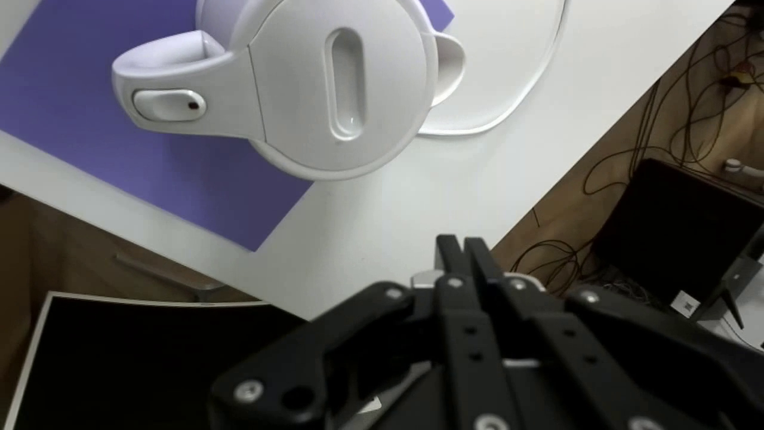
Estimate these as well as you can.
Taking its longest dimension, the oval switch measures about 39 millimetres.
Relative to the camera, the dark monitor sits at a depth of 1030 millimetres.
The distance of the oval switch at pixel (170, 106) from the kettle at pixel (382, 89) is about 112 millimetres.
